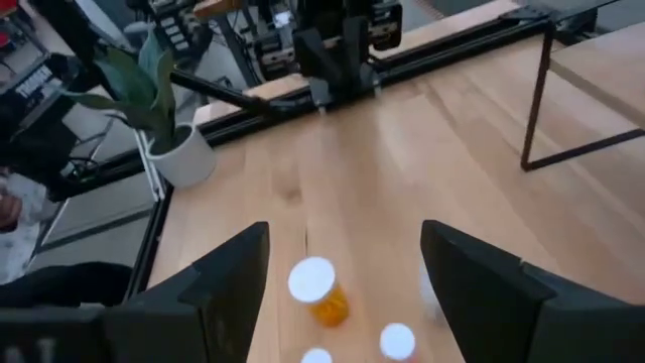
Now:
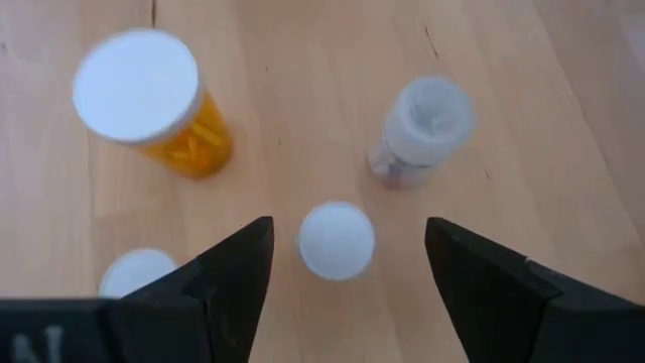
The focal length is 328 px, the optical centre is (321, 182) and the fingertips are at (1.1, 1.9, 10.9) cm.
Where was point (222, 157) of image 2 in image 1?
[344, 315]
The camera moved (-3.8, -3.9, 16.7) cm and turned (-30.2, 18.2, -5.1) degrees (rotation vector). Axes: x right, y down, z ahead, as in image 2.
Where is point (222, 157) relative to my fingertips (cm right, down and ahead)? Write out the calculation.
Match in image 1: (344, 315)
Lens distortion: small
Corrected for the turn = (344, 315) rotated by (30.2, -18.2, 5.1) degrees = (234, 132)
Disparity in y = 132 - 157 = -25 px
Pixels from centre = 132 - 182 = -50 px
Depth = (focal length × move down - pixels from centre × move ahead) / disparity = (328 × (-3.9) - (-50) × 16.7) / (-25) = (-1279.2 - (-835)) / (-25) = -444.2 / (-25) = 17.8 cm
Right of the camera = (x - centre x) × depth / focal length = (222 - 321) × 17.8 / 328 = -5.4 cm
Down from the camera = (y - centre y) × depth / focal length = (157 - 182) × 17.8 / 328 = -1.4 cm
From the fingertips = (right, down, depth) - fingertips = (-5.4, -1.4, 17.8) - (1.1, 1.9, 10.9) = (-6.5, -3.3, 6.9) cm
If I closed now, would that point be between the fingertips? no
